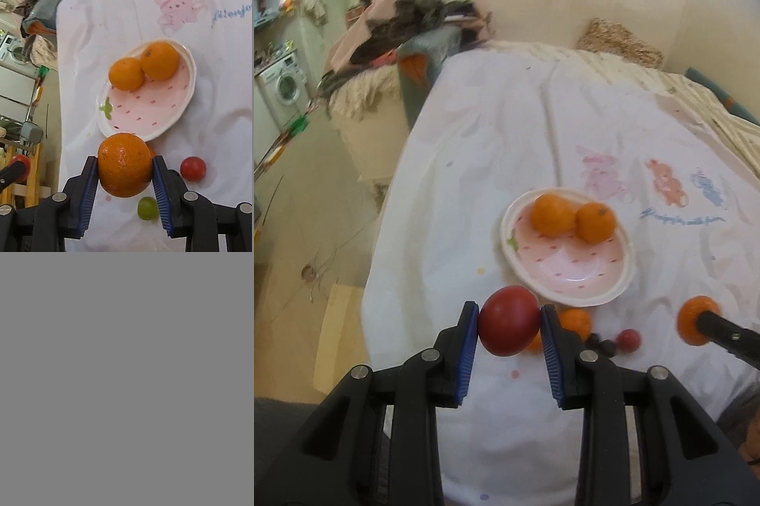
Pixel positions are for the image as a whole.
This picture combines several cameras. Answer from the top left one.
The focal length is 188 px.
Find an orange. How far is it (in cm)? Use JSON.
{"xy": [124, 165], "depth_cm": 10.5}
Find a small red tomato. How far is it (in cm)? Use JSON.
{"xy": [193, 168], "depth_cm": 19.9}
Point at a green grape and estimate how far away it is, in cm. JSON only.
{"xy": [148, 208], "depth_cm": 21.6}
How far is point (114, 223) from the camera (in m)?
0.252
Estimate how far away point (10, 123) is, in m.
2.046
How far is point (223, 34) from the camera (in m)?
0.234
